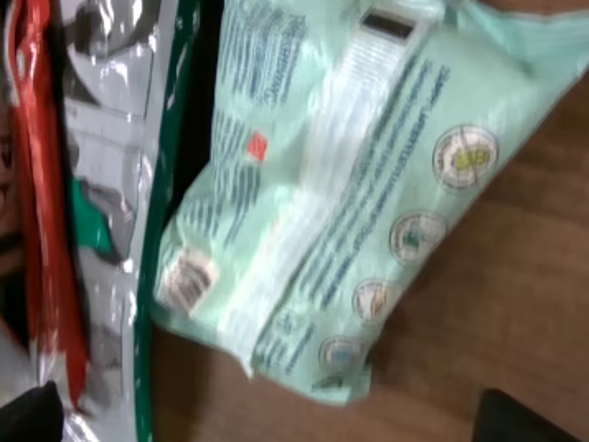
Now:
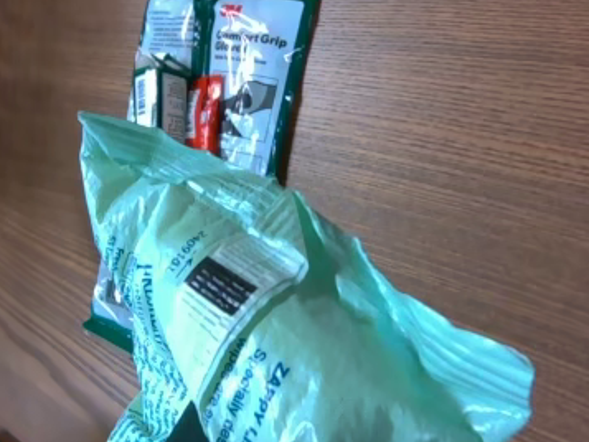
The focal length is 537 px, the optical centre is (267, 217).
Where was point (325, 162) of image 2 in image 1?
hidden
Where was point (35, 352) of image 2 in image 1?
out of view
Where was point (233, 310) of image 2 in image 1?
moved
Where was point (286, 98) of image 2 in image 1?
[185, 17]
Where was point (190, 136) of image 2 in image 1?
[12, 102]
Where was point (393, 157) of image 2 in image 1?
hidden
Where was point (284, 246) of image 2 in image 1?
moved
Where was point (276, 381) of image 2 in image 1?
moved
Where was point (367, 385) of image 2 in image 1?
moved
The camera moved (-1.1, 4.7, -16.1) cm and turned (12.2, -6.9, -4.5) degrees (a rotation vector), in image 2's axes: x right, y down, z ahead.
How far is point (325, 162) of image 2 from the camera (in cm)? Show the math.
Match in image 1: hidden, so can't triangulate
Depth by eye ≈ 31.8 cm
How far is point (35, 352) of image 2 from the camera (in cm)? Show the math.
Match in image 1: out of view, so can't triangulate
Depth by eye ≈ 48.7 cm
